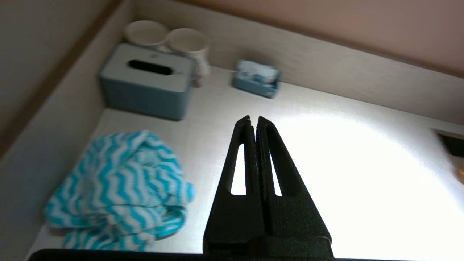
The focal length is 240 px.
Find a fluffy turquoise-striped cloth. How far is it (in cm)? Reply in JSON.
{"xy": [123, 196], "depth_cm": 27.5}
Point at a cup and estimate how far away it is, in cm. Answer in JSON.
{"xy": [145, 33], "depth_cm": 50.4}
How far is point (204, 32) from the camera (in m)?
0.55
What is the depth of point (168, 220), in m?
0.38
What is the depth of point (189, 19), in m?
0.53
